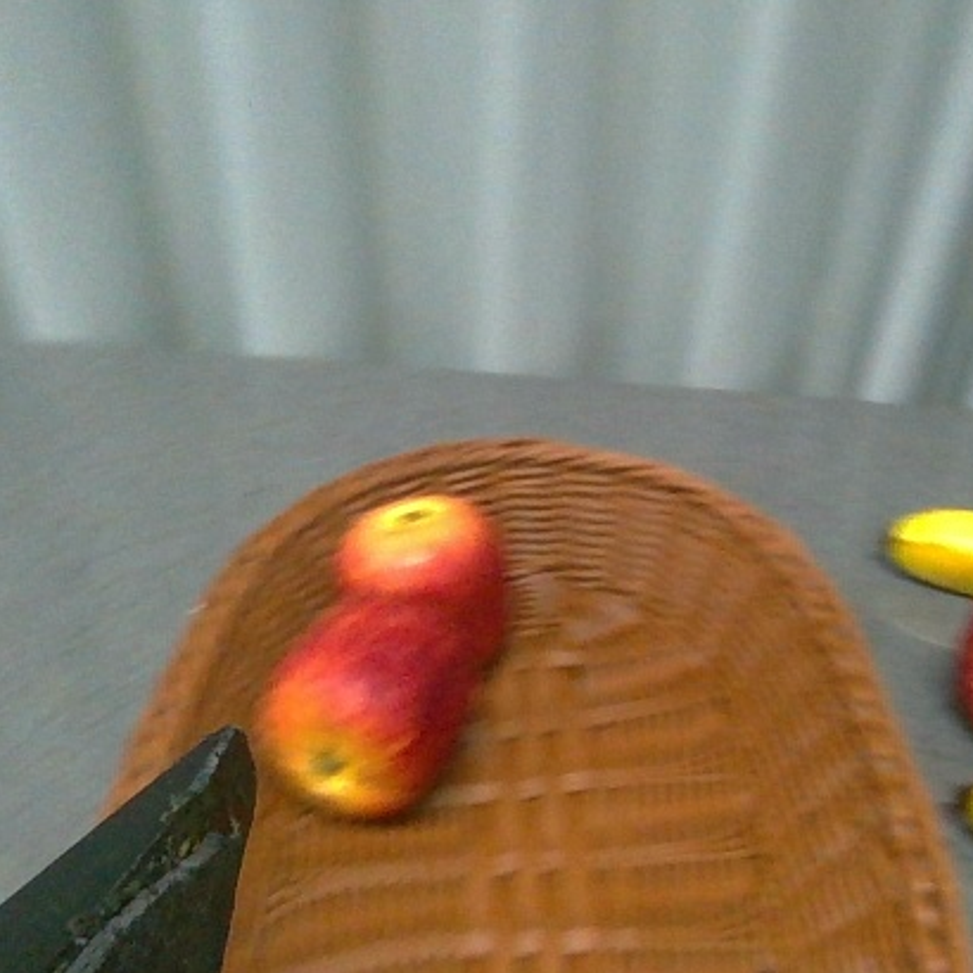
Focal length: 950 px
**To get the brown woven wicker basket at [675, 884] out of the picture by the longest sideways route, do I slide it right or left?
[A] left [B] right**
A

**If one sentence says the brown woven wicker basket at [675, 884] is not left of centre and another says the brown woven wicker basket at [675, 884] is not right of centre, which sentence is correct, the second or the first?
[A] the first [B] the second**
A

